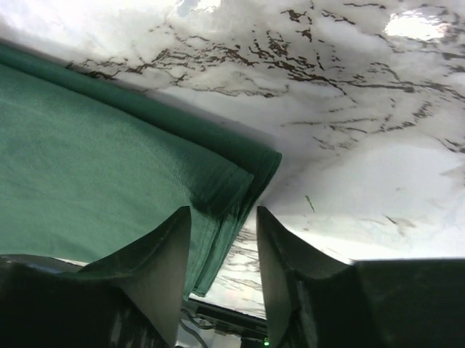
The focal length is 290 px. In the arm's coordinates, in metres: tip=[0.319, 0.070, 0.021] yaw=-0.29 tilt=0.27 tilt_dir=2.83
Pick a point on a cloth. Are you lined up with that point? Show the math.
Cloth: at (100, 159)
Going straight down, the gripper lands at: (222, 213)
Error right in the picture ~ -0.067 m
Error up in the picture ~ 0.019 m
Picture right, in the arm's axes = (cos(yaw), sin(yaw)) = (cos(-0.29), sin(-0.29)) = (0.958, -0.286)
Picture up, in the arm's axes = (-sin(yaw), cos(yaw)) = (0.286, 0.958)
Move = error right * picture right + error up * picture up = -0.067 * (0.958, -0.286) + 0.019 * (0.286, 0.958) = (-0.059, 0.037) m
New position = tip + move = (0.319, 0.070) + (-0.059, 0.037) = (0.260, 0.107) m
Distance to move = sqrt((-0.059)**2 + 0.037**2) = 0.070 m
Lined up (within 0.02 m)? 0.070 >= 0.02, so no
